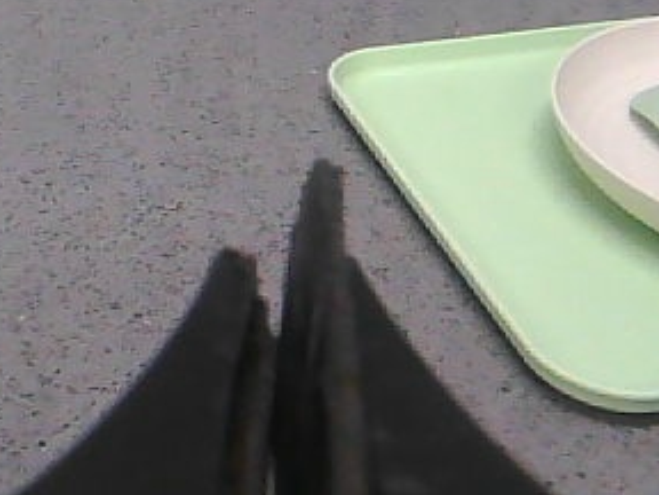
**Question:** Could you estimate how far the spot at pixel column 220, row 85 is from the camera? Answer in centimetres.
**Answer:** 56.5 centimetres.

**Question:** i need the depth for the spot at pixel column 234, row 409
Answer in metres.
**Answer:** 0.091 metres.

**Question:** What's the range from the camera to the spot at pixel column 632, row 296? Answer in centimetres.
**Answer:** 42.9 centimetres.

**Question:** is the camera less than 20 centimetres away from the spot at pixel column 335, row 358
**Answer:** Yes.

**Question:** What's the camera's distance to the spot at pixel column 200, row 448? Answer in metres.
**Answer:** 0.082 metres.

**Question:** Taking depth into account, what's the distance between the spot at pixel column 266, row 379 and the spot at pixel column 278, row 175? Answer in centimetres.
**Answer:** 38.5 centimetres.

